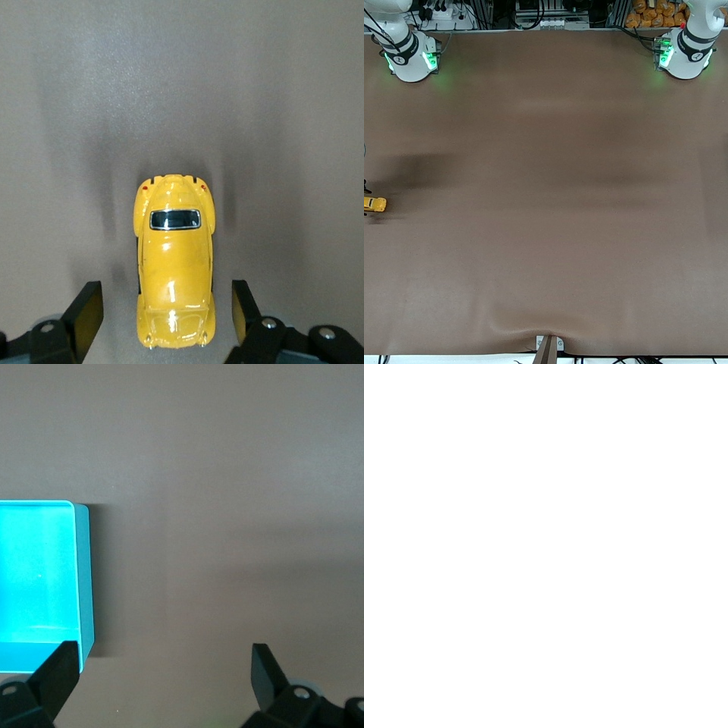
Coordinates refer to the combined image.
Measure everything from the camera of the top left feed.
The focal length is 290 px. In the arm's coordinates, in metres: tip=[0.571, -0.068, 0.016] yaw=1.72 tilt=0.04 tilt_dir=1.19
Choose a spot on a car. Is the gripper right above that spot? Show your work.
Car: at (174, 262)
Where the gripper would land: (167, 289)
Error right in the picture ≈ 0.004 m
Error up in the picture ≈ 0.018 m
Picture right, in the arm's axes = (cos(yaw), sin(yaw)) = (cos(1.72), sin(1.72)) = (-0.149, 0.989)
Picture up, in the arm's axes = (-sin(yaw), cos(yaw)) = (-0.989, -0.149)
Move = error right × picture right + error up × picture up = 0.004 × (-0.149, 0.989) + 0.018 × (-0.989, -0.149) = (-0.018, 0.001) m
Target = tip + move = (0.571, -0.068) + (-0.018, 0.001) = (0.553, -0.067) m
Length of the move = √((-0.018)² + 0.001²) = 0.018 m
Lined up (within 0.02 m)? 0.018 < 0.02, so yes
